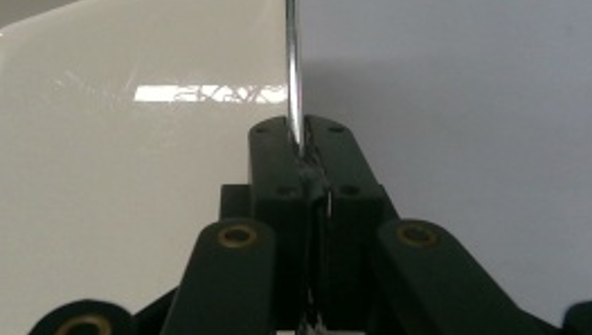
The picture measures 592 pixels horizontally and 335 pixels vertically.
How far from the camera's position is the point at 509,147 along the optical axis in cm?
15.3

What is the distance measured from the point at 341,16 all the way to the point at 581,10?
7.9cm

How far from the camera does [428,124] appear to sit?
6.49 inches

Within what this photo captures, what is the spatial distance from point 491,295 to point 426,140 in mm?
106

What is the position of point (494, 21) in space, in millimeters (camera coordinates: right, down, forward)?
(66, -49, 166)

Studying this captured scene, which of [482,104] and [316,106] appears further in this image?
[316,106]

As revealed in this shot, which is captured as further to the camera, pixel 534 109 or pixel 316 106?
pixel 316 106

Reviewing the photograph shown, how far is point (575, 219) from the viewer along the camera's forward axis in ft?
0.464

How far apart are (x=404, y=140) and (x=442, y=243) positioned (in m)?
0.098

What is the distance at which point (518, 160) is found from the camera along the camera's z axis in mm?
151

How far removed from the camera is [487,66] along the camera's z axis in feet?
0.533

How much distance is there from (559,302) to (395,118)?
71 millimetres

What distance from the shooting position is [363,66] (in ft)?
0.591

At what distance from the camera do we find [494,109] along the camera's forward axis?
158 mm

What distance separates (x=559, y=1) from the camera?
0.523 feet

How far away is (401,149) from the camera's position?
16.6cm

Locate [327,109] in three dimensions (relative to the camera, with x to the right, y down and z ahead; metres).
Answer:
(0.011, -0.022, 0.181)

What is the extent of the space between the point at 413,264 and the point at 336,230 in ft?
0.046

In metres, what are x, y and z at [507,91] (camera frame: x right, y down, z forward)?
(0.066, -0.024, 0.158)

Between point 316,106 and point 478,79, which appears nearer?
point 478,79

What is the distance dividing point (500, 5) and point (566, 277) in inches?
3.47
